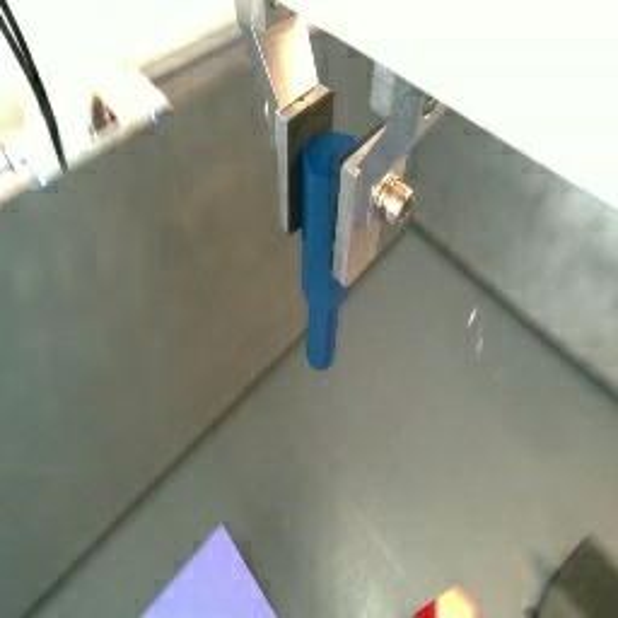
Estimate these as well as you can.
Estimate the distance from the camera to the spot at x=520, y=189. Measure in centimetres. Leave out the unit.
41.4
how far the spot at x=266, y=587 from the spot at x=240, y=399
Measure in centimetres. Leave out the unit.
13.2
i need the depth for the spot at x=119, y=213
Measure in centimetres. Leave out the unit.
31.1
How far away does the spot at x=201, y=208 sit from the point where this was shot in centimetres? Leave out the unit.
34.6
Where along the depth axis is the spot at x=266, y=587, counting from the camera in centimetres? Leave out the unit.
30.3
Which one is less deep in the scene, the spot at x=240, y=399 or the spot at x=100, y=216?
spot at x=100, y=216
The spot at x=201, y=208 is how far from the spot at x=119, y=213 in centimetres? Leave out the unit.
7.0
